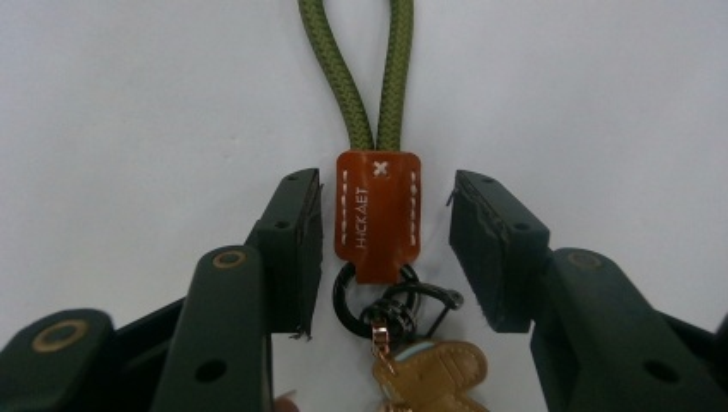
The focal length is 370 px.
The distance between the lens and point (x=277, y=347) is 5.0 inches.
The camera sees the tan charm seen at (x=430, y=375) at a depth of 4.7 inches.
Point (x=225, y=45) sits 4.5 inches from the camera.
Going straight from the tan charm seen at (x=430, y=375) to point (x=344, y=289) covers 1.5 inches.
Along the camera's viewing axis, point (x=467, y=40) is 4.6 inches out.
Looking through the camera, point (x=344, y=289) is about 4.6 inches away.
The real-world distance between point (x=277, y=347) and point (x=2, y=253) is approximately 3.6 inches.
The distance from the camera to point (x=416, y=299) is 4.7 inches.
